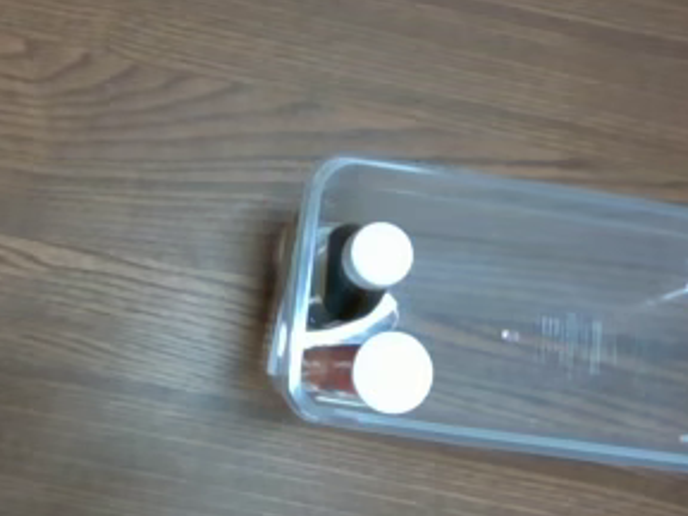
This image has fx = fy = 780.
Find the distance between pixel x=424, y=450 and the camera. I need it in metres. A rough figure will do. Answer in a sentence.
Its depth is about 0.48 m.
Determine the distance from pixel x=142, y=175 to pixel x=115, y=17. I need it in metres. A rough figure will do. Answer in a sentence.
The distance is about 0.10 m.
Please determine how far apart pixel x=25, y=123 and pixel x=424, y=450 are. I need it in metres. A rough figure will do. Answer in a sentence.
The distance is about 0.31 m.
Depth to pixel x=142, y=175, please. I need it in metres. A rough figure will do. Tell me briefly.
Roughly 0.46 m.
